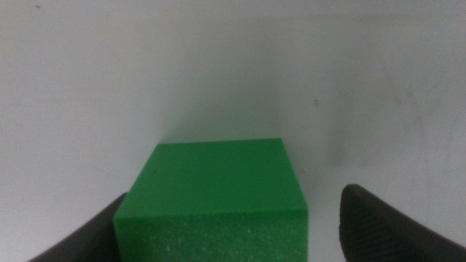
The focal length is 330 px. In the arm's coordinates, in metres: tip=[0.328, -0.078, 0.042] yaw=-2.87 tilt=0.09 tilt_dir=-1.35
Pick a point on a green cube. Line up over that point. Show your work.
Green cube: at (218, 196)
Going straight down, the gripper lands at: (244, 189)
Gap right in the picture ~ -0.008 m
Gap up in the picture ~ 0.018 m, ignoring height (the point only appears below the landing spot because of the viewpoint)
Picture right, in the arm's axes = (cos(yaw), sin(yaw)) = (cos(-2.87), sin(-2.87)) = (-0.963, -0.268)
Picture up, in the arm's axes = (-sin(yaw), cos(yaw)) = (0.268, -0.963)
Move = gap right * picture right + gap up * picture up = -0.008 * (-0.963, -0.268) + 0.018 * (0.268, -0.963) = (0.013, -0.015) m
Goal = tip + move = (0.328, -0.078) + (0.013, -0.015) = (0.341, -0.093) m
Distance to move = sqrt(0.013**2 + (-0.015)**2) = 0.01985 m
Lined up already (within 0.02 m)? 0.01985 < 0.02, so yes
